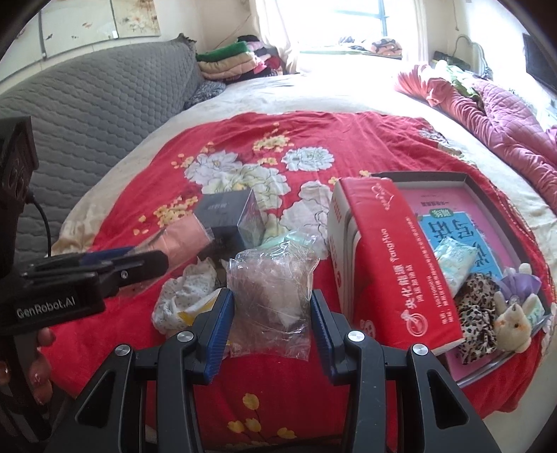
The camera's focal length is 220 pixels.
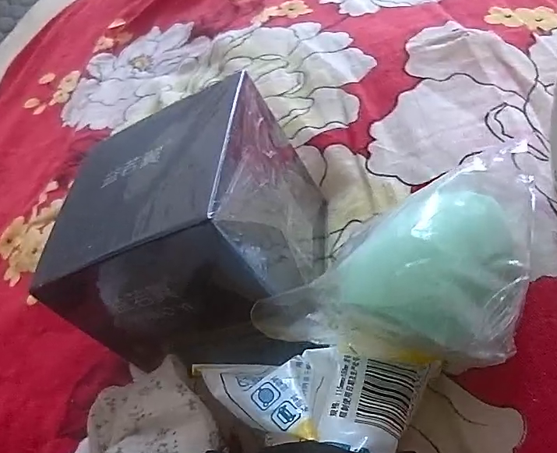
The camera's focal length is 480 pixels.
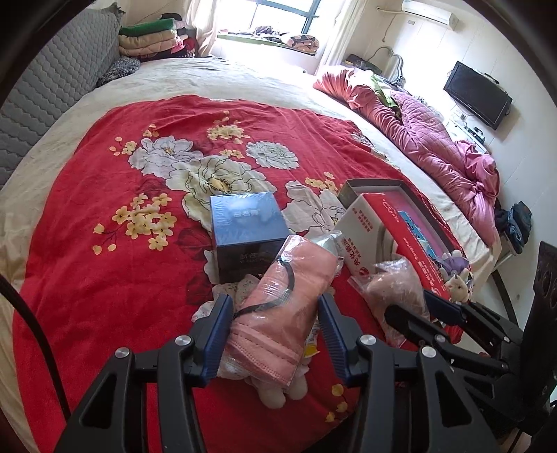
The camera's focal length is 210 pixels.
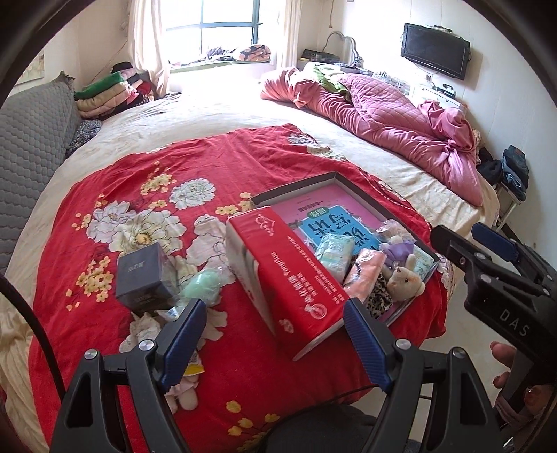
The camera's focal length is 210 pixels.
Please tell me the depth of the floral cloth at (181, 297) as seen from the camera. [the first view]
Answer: ~195 mm
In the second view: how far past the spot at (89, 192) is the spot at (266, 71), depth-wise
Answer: ~108 mm
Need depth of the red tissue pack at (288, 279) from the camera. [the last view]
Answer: ~215 mm
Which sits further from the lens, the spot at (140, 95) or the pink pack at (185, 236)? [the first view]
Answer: The spot at (140, 95)
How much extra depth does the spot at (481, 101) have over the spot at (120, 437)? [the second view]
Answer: ~51 mm
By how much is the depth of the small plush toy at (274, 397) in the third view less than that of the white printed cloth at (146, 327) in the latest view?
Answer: 59 mm
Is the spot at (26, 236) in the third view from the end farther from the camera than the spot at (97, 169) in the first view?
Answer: Nope
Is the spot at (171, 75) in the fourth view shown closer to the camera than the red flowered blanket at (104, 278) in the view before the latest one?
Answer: Nope
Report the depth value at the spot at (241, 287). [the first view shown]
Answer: ~107 mm
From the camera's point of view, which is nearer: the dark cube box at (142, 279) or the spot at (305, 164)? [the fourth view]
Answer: The dark cube box at (142, 279)
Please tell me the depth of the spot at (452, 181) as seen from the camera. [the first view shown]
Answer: ~297 mm
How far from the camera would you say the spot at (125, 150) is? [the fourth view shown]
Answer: ~599 mm
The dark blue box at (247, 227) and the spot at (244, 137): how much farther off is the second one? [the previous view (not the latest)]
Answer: ~215 mm
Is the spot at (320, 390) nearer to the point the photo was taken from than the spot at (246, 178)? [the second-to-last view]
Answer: Yep
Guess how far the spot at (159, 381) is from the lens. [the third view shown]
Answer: ~52 mm
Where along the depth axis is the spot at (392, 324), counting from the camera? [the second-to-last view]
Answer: ~130 mm
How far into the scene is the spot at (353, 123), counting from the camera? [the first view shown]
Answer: ~528 mm
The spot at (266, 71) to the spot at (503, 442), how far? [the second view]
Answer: ~224 mm
